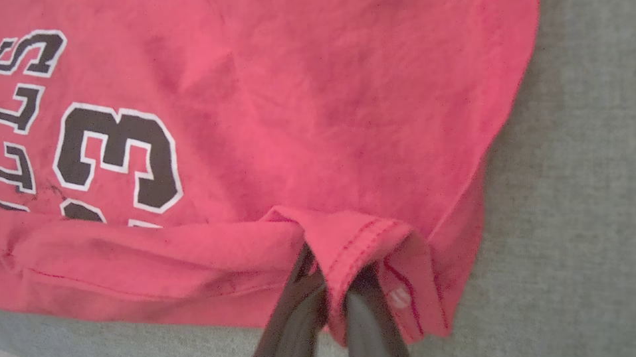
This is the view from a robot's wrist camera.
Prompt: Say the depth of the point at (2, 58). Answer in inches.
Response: 8.8in.

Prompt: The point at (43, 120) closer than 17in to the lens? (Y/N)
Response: Y.

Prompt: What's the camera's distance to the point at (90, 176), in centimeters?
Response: 18.4cm.

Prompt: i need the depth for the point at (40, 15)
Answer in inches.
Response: 8.5in.

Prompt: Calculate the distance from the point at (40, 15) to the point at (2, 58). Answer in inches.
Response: 1.7in.

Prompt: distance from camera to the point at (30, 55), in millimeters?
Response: 216mm.

